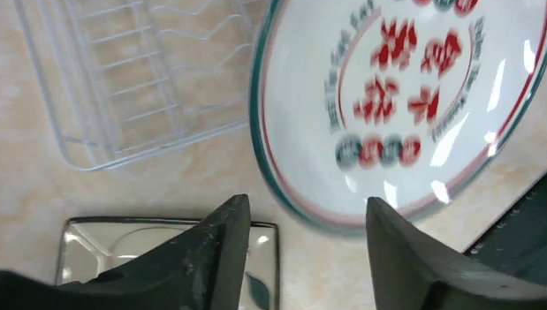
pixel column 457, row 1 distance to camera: 0.192 m.
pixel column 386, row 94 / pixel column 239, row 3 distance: 0.308 m.
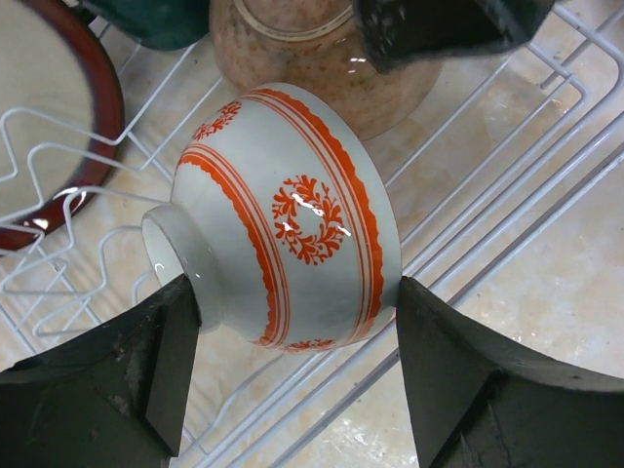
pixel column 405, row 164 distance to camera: 0.254 m.
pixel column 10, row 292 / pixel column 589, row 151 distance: 0.409 m.
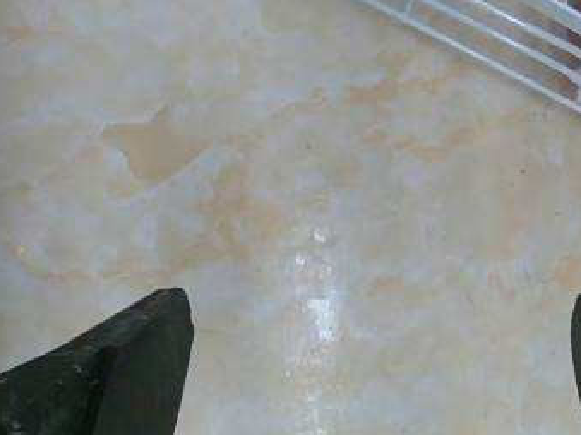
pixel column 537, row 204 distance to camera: 0.389 m.
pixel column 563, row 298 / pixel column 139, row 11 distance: 0.261 m.
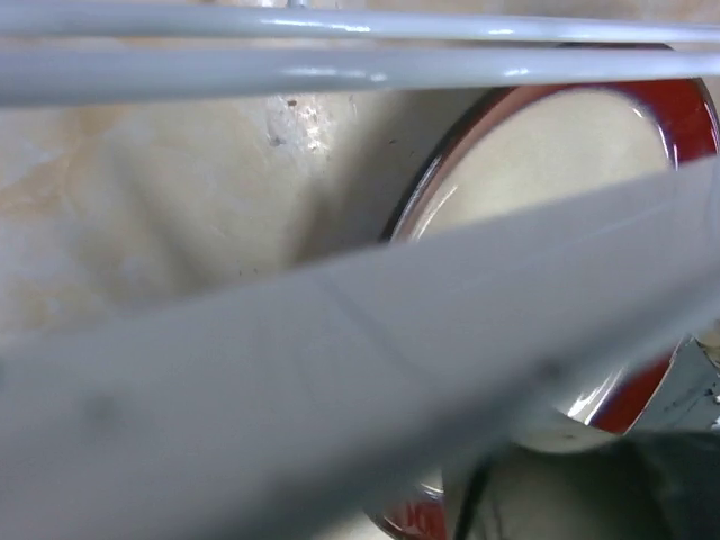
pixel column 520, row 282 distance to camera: 0.151 m.
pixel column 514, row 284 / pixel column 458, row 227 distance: 0.027 m.
